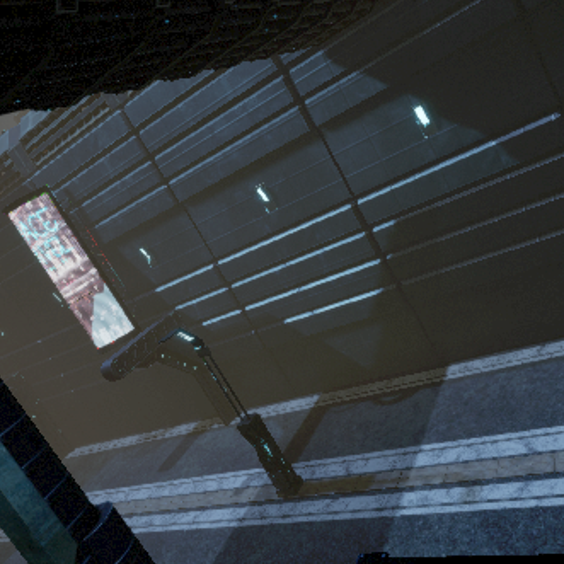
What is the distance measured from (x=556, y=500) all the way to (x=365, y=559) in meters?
9.05

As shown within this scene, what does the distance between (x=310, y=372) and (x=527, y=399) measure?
8.23 m

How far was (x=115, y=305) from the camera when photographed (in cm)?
2357

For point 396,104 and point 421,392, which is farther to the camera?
point 421,392

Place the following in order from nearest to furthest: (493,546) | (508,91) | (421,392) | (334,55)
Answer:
(493,546) < (508,91) < (334,55) < (421,392)

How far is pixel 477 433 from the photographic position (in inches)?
523

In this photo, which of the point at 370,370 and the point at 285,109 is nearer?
the point at 285,109

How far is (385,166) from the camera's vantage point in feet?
48.9

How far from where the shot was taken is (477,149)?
13.4 meters

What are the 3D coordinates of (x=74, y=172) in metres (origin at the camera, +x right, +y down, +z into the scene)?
(-7.56, -4.07, 20.53)

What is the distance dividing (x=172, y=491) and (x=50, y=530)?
16915 millimetres

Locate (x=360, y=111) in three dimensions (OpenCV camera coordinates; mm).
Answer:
(2173, -4690, 14526)

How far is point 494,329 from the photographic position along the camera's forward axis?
617 inches

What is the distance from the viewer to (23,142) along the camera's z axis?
21.6 meters

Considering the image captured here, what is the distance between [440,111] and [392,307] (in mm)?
6110

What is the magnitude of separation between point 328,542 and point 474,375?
243 inches

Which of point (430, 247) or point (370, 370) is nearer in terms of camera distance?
point (430, 247)

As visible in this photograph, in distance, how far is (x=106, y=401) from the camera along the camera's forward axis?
2679 cm

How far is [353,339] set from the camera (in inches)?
720

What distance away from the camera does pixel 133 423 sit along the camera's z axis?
26589mm

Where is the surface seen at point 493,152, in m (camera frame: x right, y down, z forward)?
(5.35, -3.28, 13.17)

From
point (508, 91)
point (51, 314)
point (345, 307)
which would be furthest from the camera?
point (51, 314)

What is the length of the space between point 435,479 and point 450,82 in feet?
31.5
